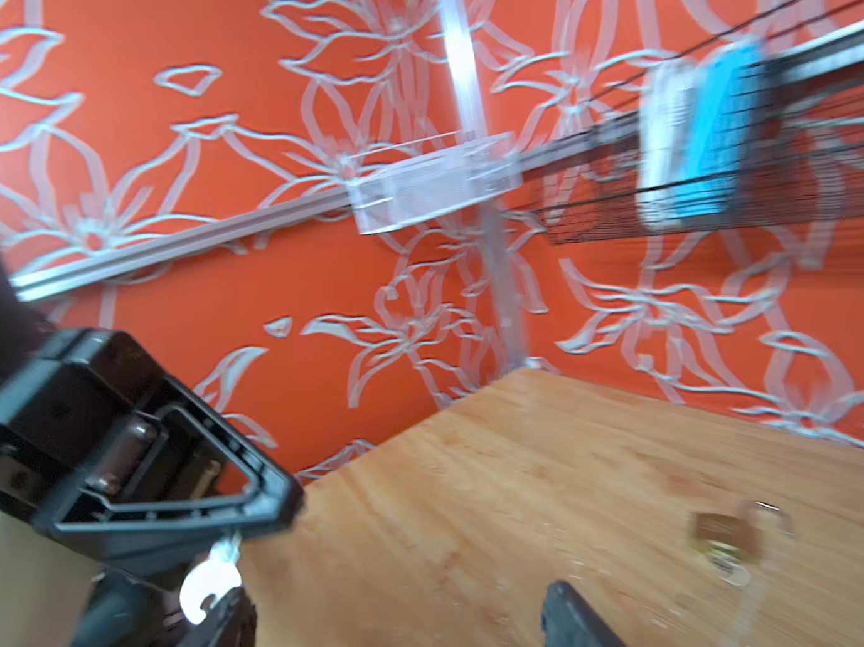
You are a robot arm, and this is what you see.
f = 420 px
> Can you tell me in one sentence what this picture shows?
A black robotic gripper is near a wooden tabletop, with orange walls covered in pale flower outlines and a wire basket and a clear tray mounted on them.
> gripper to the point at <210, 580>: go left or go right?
left
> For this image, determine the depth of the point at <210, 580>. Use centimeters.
13.8 cm
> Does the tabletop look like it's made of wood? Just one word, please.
Yes
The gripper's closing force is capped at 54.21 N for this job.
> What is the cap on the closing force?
The closing force is capped at 54.21 N.
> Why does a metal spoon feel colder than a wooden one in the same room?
Metal conducts heat away from your hand faster than wood does.
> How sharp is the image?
Fairly blurry, with motion blur.
